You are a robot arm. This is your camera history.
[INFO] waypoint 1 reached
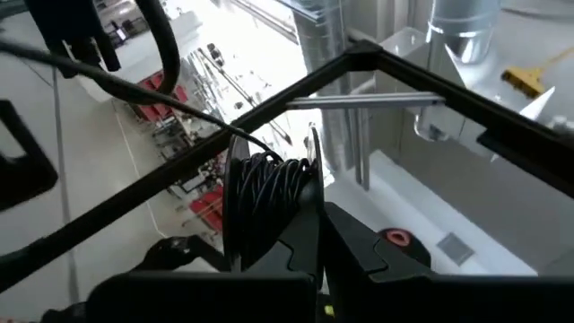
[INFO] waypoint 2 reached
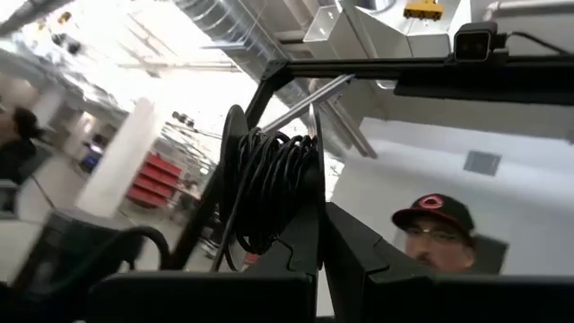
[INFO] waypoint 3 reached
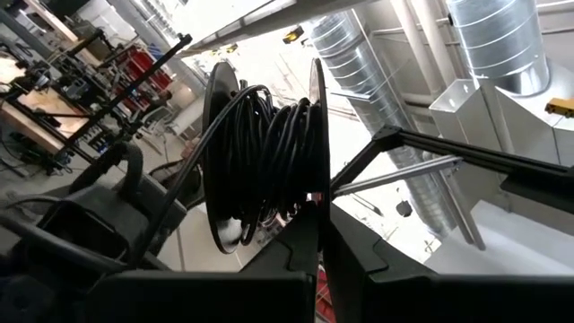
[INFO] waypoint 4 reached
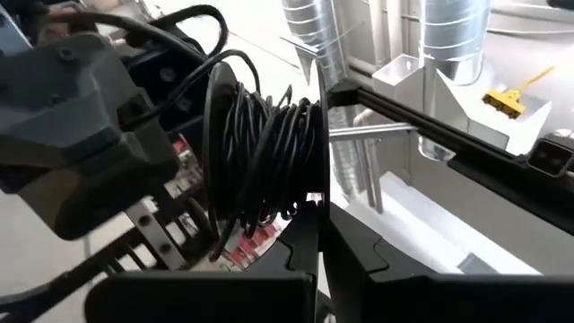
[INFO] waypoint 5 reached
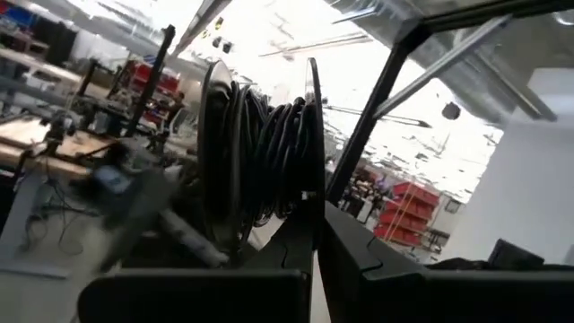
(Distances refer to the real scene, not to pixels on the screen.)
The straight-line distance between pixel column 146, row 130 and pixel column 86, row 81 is 0.82 meters.
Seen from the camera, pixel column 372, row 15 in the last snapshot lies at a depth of 2.61 meters.
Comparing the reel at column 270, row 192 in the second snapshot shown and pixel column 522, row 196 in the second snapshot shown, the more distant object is pixel column 522, row 196 in the second snapshot shown.
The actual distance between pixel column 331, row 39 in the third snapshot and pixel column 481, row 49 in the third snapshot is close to 1.38 meters.
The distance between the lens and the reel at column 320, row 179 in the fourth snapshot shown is 0.10 meters.
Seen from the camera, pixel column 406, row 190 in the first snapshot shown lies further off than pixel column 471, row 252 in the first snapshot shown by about 0.57 meters.
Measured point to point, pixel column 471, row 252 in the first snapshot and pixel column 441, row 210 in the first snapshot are 0.52 meters apart.
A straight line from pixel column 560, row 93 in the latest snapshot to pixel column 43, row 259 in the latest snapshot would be 4.58 meters long.
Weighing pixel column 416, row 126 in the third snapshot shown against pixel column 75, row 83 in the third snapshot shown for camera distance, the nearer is pixel column 75, row 83 in the third snapshot shown.
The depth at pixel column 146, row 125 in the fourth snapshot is 0.14 meters.
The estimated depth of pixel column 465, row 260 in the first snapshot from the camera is 2.88 meters.
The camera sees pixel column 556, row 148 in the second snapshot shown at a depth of 2.65 meters.
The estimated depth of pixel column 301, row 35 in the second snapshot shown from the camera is 2.83 meters.
